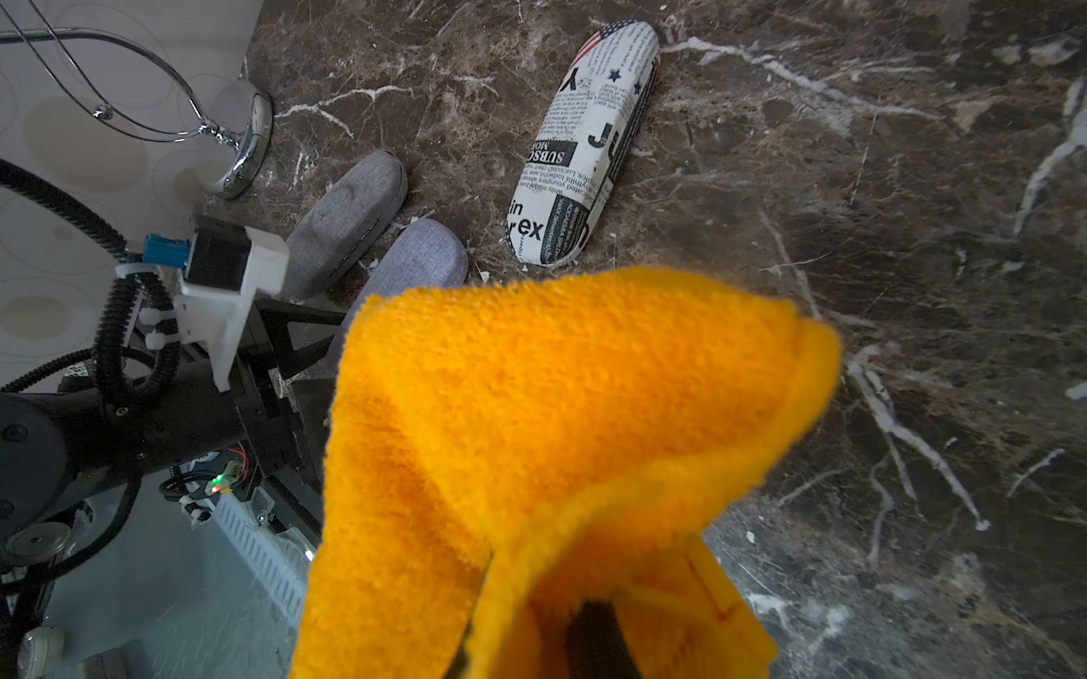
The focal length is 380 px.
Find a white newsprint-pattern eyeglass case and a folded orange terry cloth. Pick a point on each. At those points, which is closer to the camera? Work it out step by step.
White newsprint-pattern eyeglass case: at (587, 148), depth: about 23.8 cm
Folded orange terry cloth: at (559, 411), depth: about 6.9 cm
Comparison: 6.9 < 23.8
Closer: folded orange terry cloth
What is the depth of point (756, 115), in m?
0.233
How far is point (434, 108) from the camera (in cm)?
35.8
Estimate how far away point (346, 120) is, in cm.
41.6
